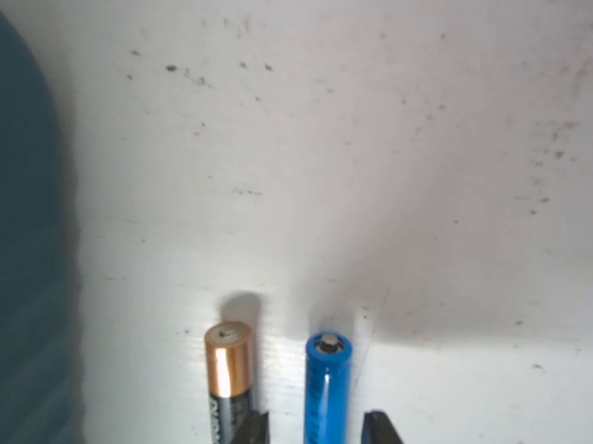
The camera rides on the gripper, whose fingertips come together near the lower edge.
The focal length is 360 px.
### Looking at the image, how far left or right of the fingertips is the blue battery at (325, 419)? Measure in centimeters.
right by 0.5

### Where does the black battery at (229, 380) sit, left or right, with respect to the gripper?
left

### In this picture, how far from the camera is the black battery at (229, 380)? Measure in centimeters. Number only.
10.4

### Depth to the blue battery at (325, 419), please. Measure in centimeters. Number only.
10.6

